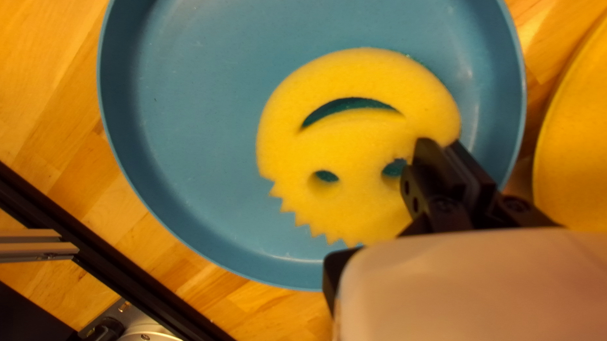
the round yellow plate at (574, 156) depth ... 200 millimeters.
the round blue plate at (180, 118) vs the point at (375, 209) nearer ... The point at (375, 209).
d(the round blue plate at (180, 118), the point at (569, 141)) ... 243 millimeters.
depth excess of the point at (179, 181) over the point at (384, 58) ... 114 millimeters.
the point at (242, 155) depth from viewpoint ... 236 millimeters.
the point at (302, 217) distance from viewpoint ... 186 millimeters.
